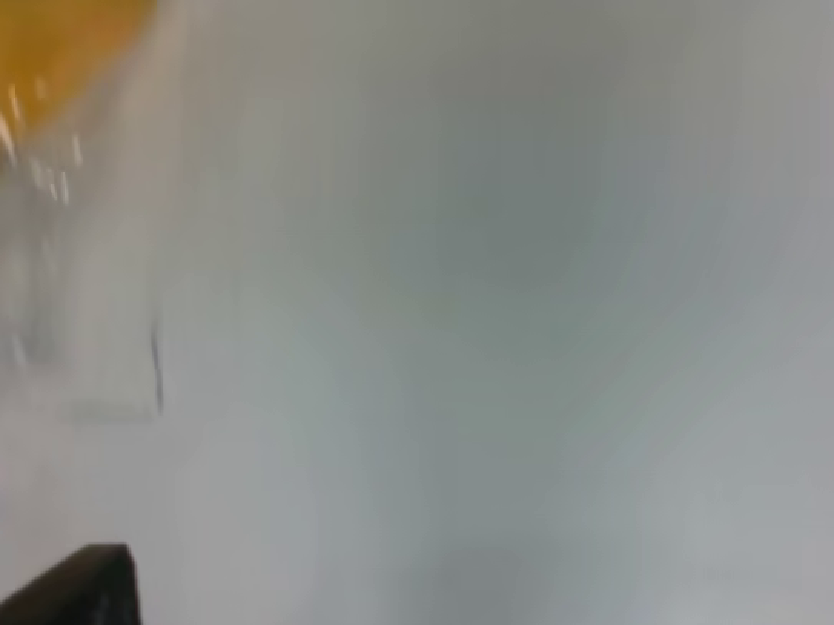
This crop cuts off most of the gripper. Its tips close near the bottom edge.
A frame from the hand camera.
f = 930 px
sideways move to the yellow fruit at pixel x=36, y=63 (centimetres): 13 to the left
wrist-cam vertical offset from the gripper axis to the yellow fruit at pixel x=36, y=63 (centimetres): 5 up
